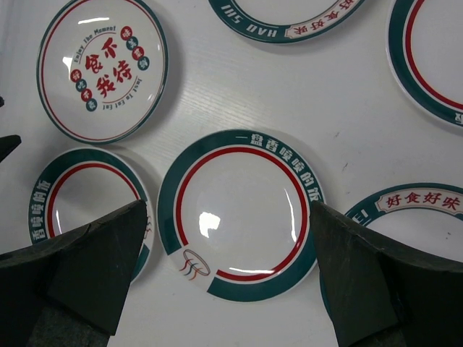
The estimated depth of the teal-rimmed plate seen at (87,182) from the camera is thirty-nine centimetres.
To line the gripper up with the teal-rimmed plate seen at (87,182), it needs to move twenty centimetres to the left.
